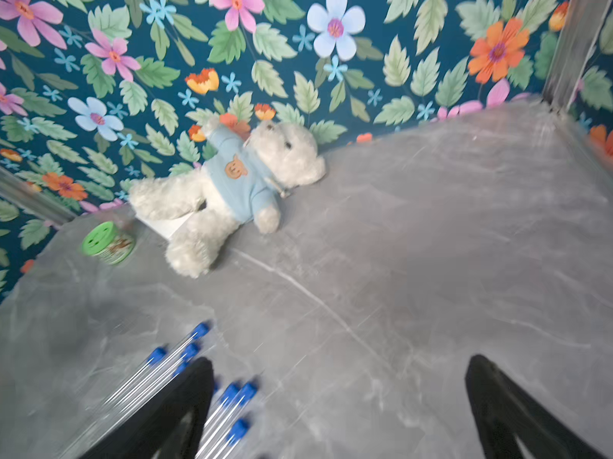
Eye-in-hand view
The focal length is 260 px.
Which is further into the scene, the stoppered tubes at <140, 375> or the point at <456, 262>? The stoppered tubes at <140, 375>.
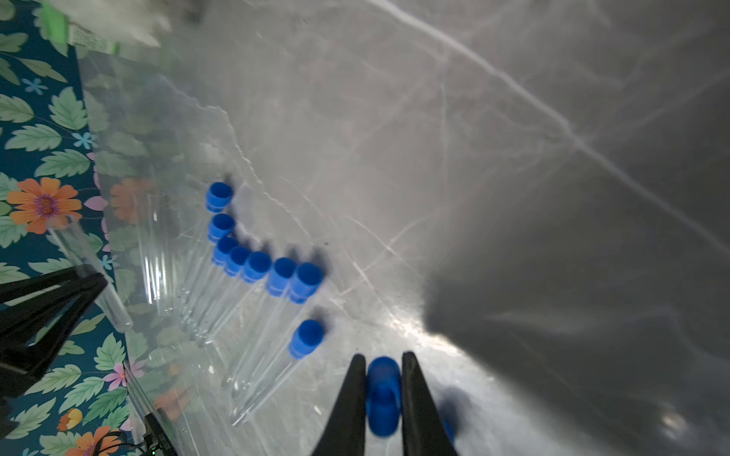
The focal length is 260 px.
Which is further into the scene, the blue stopper at <382, 390> or the point at <235, 24>? The point at <235, 24>.
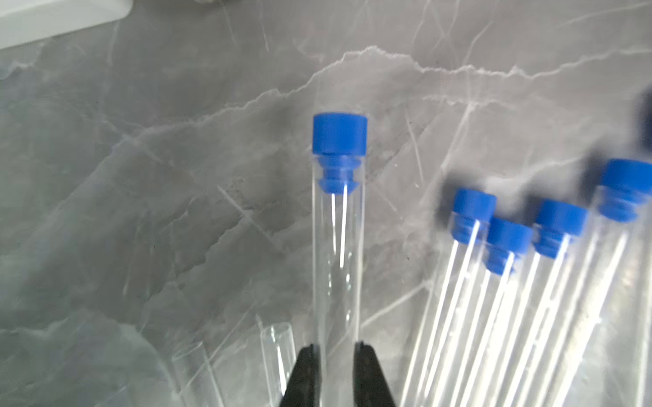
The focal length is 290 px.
Which is further into the scene, the point at <604, 311> or the point at <92, 3>? The point at <92, 3>.
